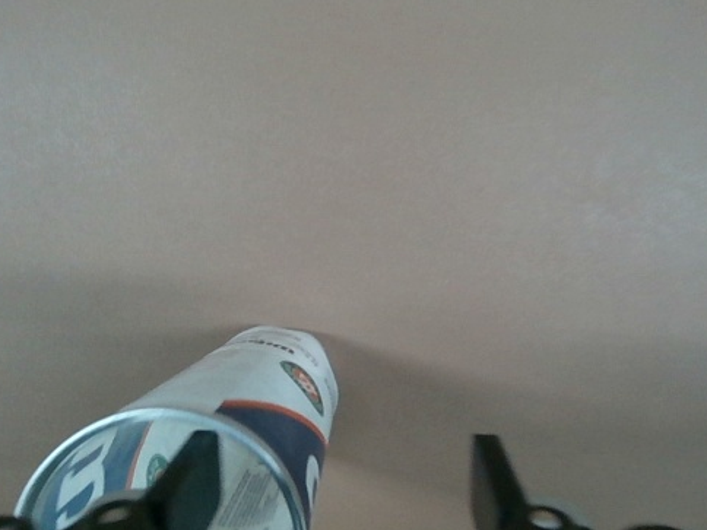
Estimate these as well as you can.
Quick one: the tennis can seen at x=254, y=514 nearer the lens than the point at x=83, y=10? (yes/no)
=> yes
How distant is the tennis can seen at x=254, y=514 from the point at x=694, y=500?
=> About 311 mm, straight-line.
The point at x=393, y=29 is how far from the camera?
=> The point at x=393, y=29 sits about 345 mm away.
